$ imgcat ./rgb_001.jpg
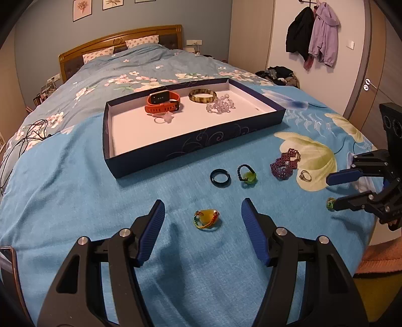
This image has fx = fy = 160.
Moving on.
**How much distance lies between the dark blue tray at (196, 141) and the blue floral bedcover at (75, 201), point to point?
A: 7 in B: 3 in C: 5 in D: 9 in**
A

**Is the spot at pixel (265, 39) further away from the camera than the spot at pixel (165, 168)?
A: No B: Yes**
B

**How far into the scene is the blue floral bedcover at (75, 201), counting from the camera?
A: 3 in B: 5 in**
B

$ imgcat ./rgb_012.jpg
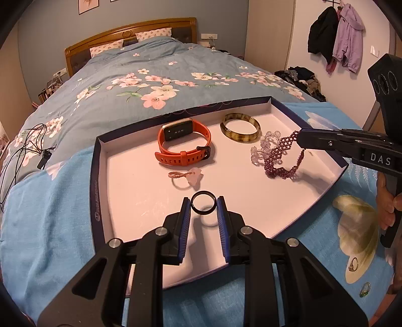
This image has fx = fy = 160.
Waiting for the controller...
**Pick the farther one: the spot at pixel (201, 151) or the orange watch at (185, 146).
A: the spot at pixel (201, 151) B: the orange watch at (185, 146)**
B

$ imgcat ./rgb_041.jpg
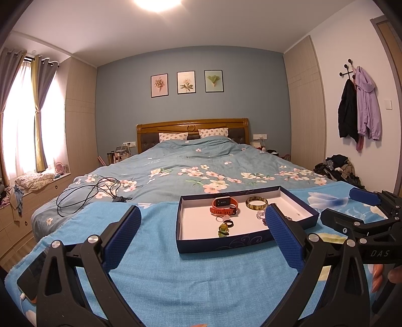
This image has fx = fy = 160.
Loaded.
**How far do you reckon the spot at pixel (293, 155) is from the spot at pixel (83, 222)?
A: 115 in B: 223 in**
A

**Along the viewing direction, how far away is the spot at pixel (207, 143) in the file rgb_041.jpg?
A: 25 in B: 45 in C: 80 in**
C

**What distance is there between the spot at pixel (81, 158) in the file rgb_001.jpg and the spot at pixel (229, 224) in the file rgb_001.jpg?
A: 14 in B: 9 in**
B

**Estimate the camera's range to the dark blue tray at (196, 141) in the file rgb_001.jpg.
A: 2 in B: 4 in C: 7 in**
C

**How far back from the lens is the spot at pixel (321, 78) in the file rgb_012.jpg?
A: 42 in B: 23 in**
A

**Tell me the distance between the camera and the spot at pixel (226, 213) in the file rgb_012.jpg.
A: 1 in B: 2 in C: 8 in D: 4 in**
D

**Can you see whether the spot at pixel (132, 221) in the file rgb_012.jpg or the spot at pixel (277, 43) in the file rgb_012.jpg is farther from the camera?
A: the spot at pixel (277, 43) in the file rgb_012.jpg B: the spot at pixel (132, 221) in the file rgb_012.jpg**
A

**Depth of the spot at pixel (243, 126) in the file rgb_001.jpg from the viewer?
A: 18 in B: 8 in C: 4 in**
B

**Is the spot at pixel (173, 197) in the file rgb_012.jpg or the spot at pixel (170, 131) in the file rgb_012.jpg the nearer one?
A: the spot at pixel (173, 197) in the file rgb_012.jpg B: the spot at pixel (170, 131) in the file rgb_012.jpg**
A

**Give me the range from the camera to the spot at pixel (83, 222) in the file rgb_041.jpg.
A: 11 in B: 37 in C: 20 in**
A

